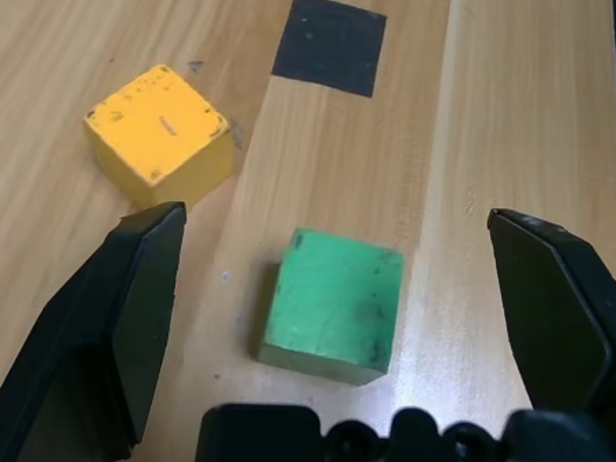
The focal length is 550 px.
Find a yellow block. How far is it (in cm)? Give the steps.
Pixel: (158, 134)
Edge pixels: (119, 89), (206, 195)
Size in pixels = √((206 − 119)² + (195 − 89)²) = 137 px
Real size ≈ 5.2 cm
Distance from the camera = focal length × real size ÷ size in pixels = 550 × 5.2 ÷ 137 = 20.9 cm
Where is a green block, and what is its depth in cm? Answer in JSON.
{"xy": [333, 302], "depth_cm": 17.1}
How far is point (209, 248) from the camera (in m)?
0.21
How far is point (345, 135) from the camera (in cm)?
24.4
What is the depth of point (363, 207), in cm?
22.9
